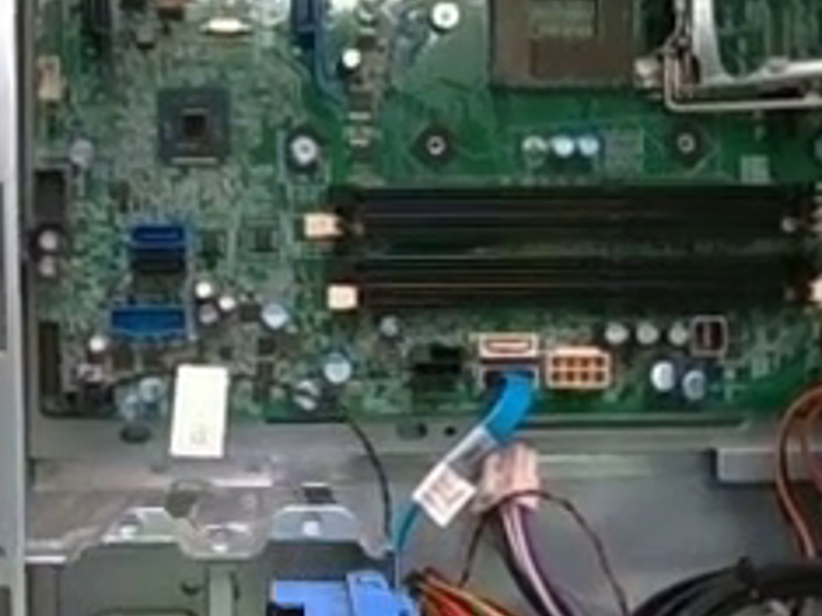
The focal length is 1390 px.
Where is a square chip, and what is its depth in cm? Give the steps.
Location: (561, 1)
Edge pixels: (491, 19), (631, 19)
Size in pixels = 631 - 491 = 140 px
True size ~ 4.1 cm
Distance from the camera = focal length * true size / size in pixels = 1390 * 4.1 / 140 = 40.7 cm
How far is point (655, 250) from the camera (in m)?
0.408
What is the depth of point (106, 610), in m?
0.425
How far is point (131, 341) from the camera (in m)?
0.407
